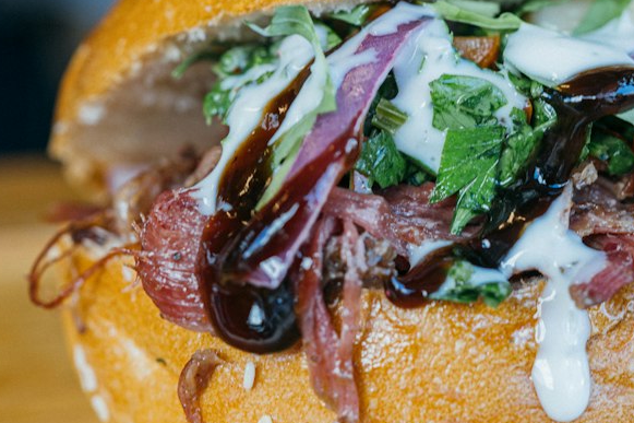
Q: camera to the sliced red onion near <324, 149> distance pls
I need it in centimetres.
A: 26.6cm
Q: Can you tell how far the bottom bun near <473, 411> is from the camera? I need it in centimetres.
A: 26.9cm
